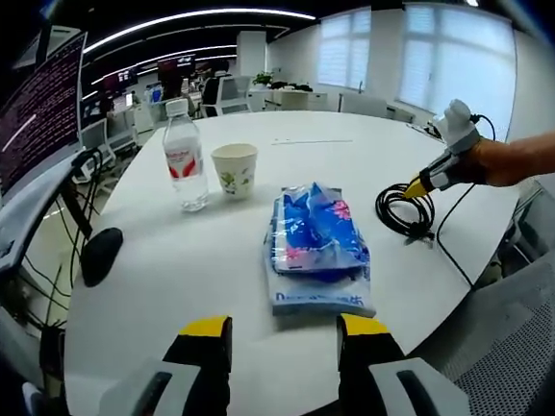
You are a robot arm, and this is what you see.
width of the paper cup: 2.3 inches
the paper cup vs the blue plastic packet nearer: The blue plastic packet
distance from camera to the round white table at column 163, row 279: 8.2 inches
